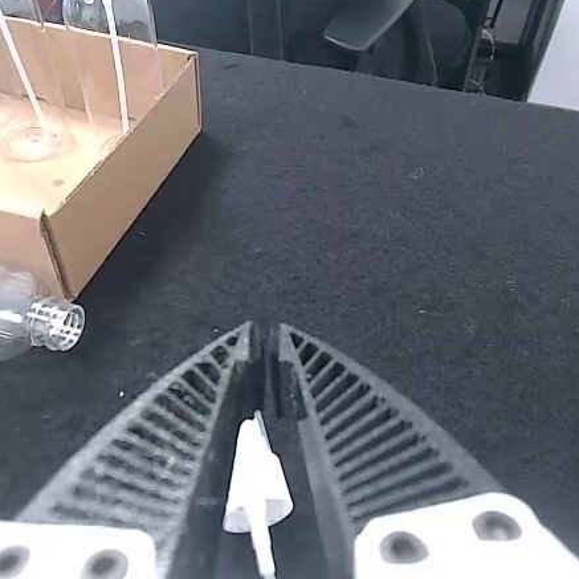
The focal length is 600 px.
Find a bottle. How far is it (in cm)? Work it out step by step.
Pixel: (106, 3)
Edge pixels: (72, 42), (154, 29)
Span in pixels = √((154 − 72)² + (42 − 29)²) = 83 px
Actual span ≈ 3.9 cm
Distance from the camera = focal length × actual span ÷ span in pixels = 600 × 3.9 ÷ 83 = 28.2 cm
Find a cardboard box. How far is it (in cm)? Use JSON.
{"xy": [49, 220], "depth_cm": 21.8}
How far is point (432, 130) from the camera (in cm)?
35.8
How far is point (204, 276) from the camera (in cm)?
26.5
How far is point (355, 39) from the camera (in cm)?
56.4
